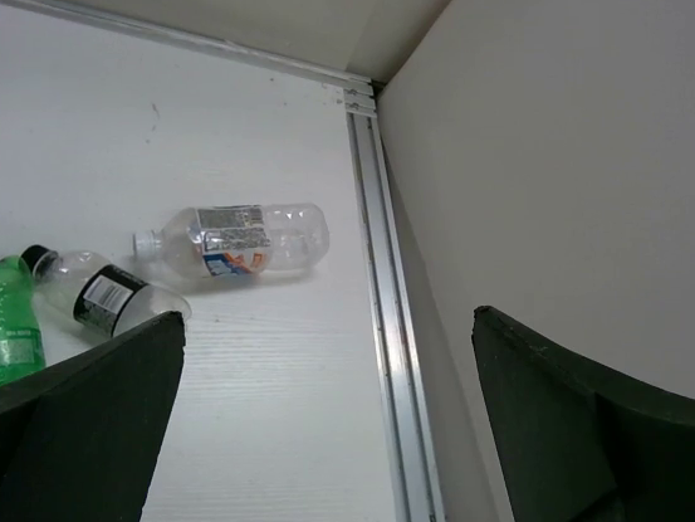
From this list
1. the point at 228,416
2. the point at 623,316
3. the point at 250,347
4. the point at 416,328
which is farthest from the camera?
the point at 416,328

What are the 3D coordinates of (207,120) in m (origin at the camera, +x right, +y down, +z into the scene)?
(-0.175, -0.176, 0.618)

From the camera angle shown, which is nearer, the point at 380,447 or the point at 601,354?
the point at 601,354

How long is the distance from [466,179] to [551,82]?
0.144 m

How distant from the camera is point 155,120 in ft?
1.927

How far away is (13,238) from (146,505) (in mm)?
274

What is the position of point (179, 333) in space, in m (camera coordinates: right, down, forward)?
(-0.049, 0.021, 0.144)

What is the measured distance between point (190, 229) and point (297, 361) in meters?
0.174

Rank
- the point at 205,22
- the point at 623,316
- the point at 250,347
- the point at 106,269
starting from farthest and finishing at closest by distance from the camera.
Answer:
the point at 205,22, the point at 250,347, the point at 106,269, the point at 623,316

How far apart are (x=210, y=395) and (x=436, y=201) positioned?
366 mm

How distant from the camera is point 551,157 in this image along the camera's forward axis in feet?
1.615

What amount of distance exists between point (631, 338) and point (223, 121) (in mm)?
509

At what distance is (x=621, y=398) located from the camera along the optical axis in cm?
7.8

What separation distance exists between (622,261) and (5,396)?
17.19 inches

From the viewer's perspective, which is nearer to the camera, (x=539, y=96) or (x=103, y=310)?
(x=103, y=310)

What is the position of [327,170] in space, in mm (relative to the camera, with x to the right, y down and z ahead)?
(-27, -120, 660)

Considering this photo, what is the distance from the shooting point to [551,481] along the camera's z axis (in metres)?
0.093

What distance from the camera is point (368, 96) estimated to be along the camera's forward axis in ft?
2.574

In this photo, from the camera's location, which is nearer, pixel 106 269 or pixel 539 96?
pixel 106 269

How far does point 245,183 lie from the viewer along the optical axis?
23.52 inches

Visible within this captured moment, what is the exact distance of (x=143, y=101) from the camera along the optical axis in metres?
0.593

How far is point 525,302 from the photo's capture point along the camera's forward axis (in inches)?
19.58

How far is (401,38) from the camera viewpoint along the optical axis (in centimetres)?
75.1
